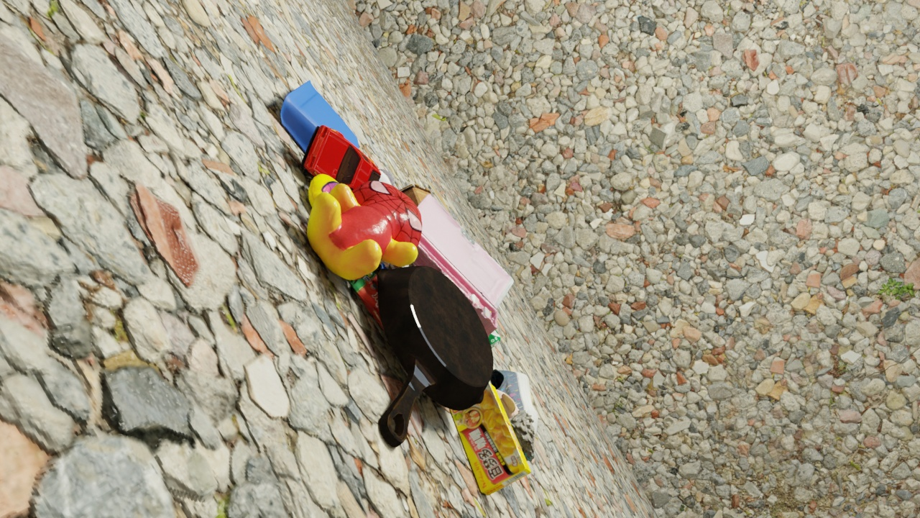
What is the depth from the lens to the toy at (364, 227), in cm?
92.4
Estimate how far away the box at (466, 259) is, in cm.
113.7
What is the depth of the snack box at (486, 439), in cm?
98.8
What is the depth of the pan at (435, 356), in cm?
89.2
